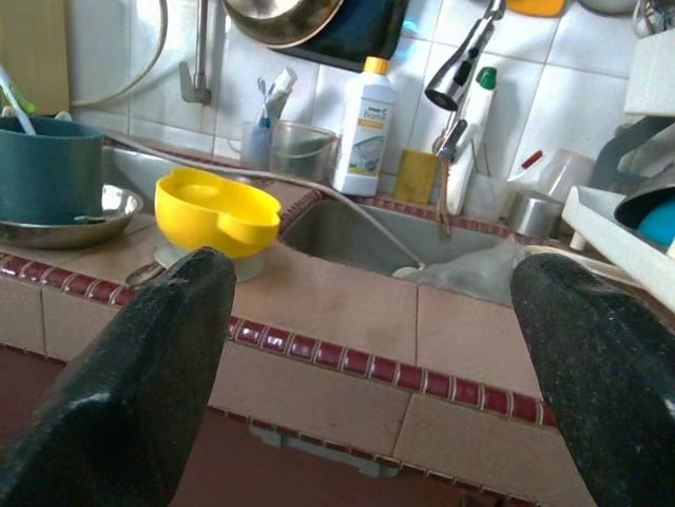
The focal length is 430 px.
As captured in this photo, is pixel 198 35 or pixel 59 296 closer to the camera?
pixel 59 296

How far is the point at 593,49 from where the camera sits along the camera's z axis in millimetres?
694

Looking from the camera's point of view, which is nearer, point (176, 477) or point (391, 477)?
point (176, 477)

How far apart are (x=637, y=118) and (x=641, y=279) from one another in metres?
0.41

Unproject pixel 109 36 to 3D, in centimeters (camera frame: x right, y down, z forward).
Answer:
(-45.1, -41.8, 83.6)

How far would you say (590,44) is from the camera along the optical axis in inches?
27.28

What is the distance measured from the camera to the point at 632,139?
0.67m

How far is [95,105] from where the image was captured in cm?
88.6

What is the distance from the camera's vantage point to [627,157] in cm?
68.9

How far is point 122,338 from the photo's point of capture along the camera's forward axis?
0.06m

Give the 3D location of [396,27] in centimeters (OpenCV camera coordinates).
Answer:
(10.0, -37.1, 71.4)

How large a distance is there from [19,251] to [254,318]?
0.20 meters

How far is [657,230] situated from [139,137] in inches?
37.15

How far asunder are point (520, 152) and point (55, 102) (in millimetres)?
896

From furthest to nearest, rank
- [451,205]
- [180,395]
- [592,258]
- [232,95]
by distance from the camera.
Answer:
[232,95]
[451,205]
[592,258]
[180,395]

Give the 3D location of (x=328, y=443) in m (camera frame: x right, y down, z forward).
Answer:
(-0.006, 0.148, 0.320)

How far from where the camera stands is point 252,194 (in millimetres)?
420

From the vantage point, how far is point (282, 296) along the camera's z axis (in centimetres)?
36.0

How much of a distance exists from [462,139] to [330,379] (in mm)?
538

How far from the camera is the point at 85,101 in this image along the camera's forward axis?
0.88m

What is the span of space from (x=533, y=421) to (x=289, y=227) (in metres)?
0.38

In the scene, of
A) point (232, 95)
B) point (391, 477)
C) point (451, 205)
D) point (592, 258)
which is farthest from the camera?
point (232, 95)

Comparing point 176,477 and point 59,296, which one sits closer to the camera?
point 176,477
